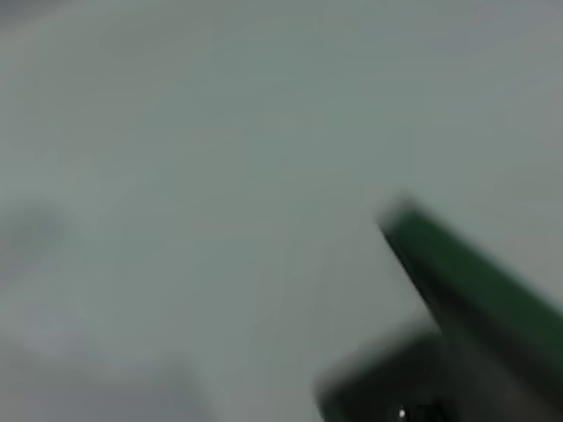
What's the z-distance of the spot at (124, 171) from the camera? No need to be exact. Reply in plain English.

Maybe 63 centimeters.

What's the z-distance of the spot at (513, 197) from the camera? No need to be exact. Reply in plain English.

Maybe 54 centimeters.

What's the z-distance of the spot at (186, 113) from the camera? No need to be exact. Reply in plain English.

Maybe 67 centimeters.

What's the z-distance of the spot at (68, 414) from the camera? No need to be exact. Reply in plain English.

Maybe 48 centimeters.

